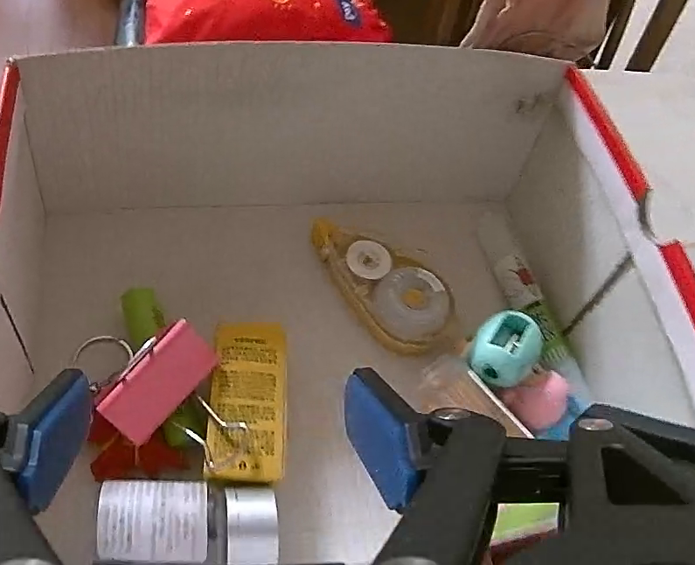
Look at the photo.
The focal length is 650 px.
Out of the point at <273, 36> and the point at <635, 404>, which one is the farther away?
The point at <273, 36>
Could you tell me how far apart the point at <163, 454> and the point at <573, 499> really are?
~8.2 inches
Which one is closer to the lens, the point at <657, 487> or the point at <485, 14>, in this image?
The point at <657, 487>
Give the 3D distance separating the point at <485, 14> and the point at <273, 36>.
~12.0 inches
Which is further into the scene, the point at <163, 454> or the point at <573, 499>?
The point at <163, 454>
Estimate how far from the lens the point at <96, 483> is.
~9.9 inches
Estimate the real-world distance between the point at <96, 483> and the point at <657, 487>.
~9.1 inches
